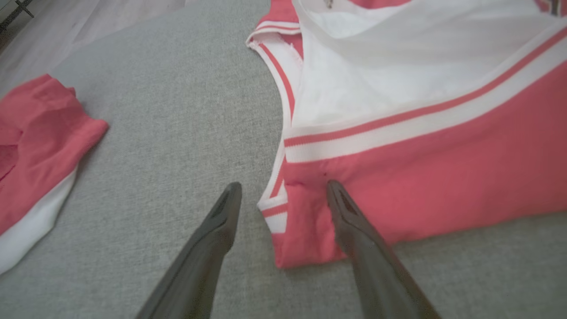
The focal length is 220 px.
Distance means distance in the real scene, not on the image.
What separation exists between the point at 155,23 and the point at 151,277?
10.98 inches

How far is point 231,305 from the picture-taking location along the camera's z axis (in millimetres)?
93

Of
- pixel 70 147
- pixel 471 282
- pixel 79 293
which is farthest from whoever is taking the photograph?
pixel 70 147

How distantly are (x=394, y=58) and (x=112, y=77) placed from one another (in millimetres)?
236

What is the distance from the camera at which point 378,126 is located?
10.3 cm

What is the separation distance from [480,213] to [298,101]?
9.9 cm

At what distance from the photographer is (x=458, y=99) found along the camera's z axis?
0.329ft

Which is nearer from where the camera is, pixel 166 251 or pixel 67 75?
pixel 166 251

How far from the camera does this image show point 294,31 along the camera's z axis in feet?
0.487

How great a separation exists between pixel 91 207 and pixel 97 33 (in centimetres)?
160.5

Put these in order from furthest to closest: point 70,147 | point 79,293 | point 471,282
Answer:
point 70,147, point 79,293, point 471,282

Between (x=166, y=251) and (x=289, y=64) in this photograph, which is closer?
(x=166, y=251)

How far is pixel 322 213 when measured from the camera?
101 mm

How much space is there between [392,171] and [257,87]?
9.8cm

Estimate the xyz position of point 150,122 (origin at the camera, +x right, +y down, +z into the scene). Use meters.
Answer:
(-0.093, -0.033, 0.151)

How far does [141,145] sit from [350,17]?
160 mm

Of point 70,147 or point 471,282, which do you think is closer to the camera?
point 471,282

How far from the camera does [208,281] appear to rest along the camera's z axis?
6.6 centimetres

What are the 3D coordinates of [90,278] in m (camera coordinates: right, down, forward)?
(-0.102, 0.058, 0.109)

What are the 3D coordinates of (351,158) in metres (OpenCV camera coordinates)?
(0.032, -0.005, 0.101)

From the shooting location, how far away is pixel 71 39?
3.963 feet

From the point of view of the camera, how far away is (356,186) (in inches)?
3.99

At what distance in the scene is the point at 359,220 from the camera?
80 mm
